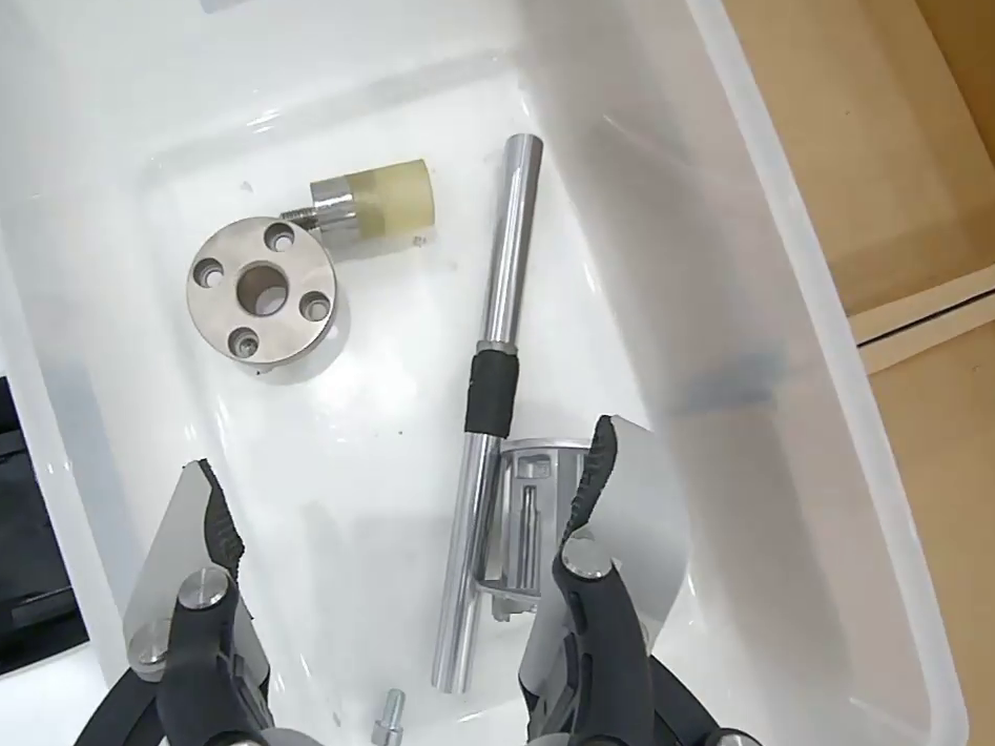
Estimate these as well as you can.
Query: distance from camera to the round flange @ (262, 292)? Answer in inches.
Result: 7.7 inches.
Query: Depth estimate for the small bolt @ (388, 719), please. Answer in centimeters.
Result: 20.7 centimeters.
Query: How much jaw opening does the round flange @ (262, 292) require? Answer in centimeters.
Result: 5.6 centimeters.
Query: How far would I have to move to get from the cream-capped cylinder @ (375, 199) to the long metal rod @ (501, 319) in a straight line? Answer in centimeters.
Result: 6.8 centimeters.
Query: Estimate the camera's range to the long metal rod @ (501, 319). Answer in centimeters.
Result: 20.9 centimeters.
